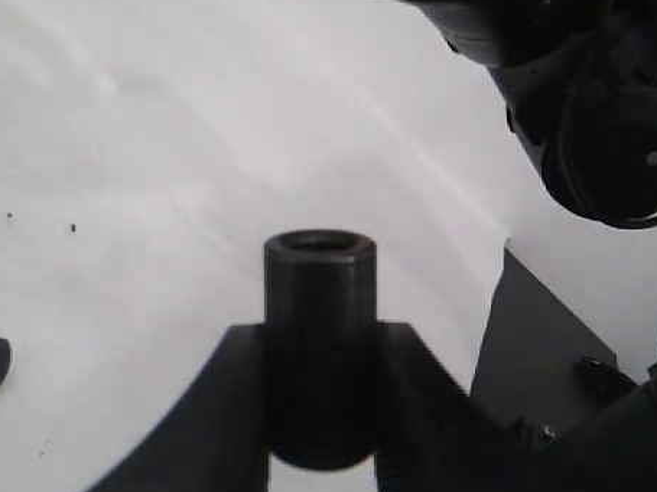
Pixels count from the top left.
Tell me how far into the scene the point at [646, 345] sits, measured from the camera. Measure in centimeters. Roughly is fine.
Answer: 73 cm.
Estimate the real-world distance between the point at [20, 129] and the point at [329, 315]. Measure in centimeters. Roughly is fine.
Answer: 30 cm.
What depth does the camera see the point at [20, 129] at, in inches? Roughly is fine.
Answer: 14 in.
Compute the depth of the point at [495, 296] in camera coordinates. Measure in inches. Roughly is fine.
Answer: 25 in.
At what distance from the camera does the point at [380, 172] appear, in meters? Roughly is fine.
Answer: 0.65 m.
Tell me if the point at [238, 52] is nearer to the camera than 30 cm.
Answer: No.
